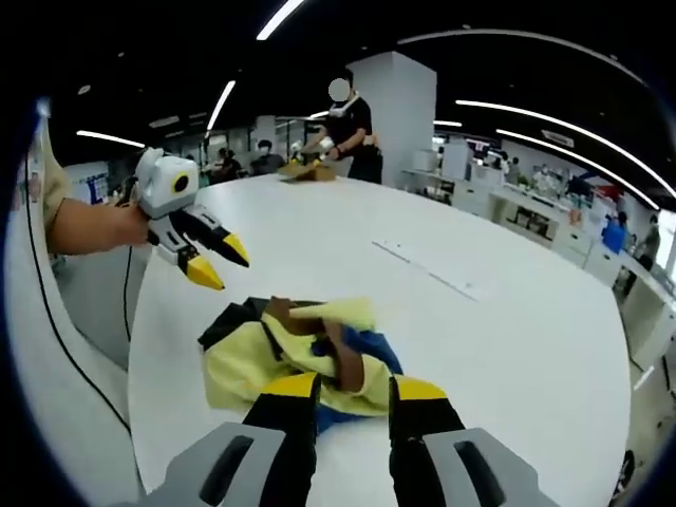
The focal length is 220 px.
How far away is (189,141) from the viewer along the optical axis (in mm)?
3715

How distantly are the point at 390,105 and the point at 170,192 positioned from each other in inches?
118.07

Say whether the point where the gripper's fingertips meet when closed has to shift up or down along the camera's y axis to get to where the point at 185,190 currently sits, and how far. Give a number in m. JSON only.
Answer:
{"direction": "up", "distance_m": 0.156}

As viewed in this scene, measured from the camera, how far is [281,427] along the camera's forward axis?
6.3cm

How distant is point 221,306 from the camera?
325mm

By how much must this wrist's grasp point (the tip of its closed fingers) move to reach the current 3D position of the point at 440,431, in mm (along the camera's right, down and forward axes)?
(20, 0, -70)

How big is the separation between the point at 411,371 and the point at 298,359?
0.472 ft

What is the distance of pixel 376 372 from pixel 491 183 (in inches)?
96.07

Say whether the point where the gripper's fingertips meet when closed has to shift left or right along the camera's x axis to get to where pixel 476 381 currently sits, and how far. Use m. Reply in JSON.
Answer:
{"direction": "right", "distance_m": 0.150}

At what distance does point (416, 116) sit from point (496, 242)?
2872mm

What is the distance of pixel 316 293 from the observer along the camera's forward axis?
14.64 inches

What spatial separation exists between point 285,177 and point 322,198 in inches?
28.95

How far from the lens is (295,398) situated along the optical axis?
0.267 feet

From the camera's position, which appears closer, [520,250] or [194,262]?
[194,262]

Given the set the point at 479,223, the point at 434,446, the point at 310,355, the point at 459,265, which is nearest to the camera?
the point at 434,446

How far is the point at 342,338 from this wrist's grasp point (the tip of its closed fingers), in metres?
0.073

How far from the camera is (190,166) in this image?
203 mm

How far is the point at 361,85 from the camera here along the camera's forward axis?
226.1 centimetres

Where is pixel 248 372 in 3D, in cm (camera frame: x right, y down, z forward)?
(-10.6, 10.8, 20.2)

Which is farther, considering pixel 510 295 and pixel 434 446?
pixel 510 295

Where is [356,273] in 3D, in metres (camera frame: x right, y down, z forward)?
(0.014, 0.005, 0.433)

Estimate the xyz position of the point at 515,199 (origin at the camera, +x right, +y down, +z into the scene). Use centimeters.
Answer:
(168.3, -72.1, 172.9)

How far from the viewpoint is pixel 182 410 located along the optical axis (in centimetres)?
16.5

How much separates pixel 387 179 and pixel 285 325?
285.7 cm

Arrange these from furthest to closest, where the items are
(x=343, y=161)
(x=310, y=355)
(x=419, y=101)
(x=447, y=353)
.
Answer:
1. (x=419, y=101)
2. (x=343, y=161)
3. (x=447, y=353)
4. (x=310, y=355)

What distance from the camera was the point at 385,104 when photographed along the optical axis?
225.9 cm

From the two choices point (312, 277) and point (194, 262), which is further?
point (312, 277)
